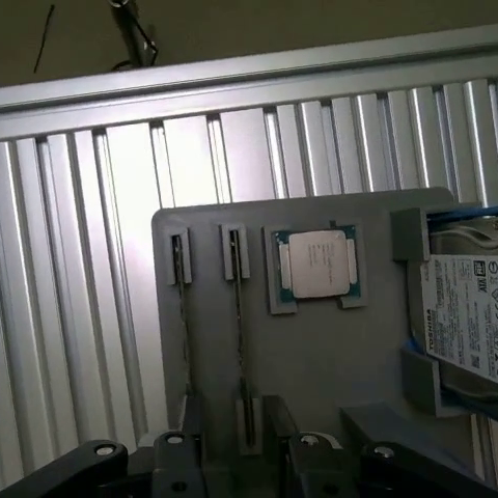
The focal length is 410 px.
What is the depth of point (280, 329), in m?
0.28
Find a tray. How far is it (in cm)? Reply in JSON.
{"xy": [336, 384], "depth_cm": 27.5}
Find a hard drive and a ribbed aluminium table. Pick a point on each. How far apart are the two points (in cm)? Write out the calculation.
Hard drive: pixel (482, 322), depth ≈ 20.2 cm
Ribbed aluminium table: pixel (77, 259), depth ≈ 28.0 cm
Difference across the image ≈ 22.7 cm
Depth difference = 28.0 − 20.2 = 7.8 cm
Total distance = √(difference across the image² + depth difference²) = √(22.7² + 7.8²) = 24.0 cm
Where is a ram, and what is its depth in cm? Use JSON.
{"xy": [239, 333], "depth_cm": 27.2}
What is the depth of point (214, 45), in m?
1.16
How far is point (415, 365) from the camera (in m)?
0.26
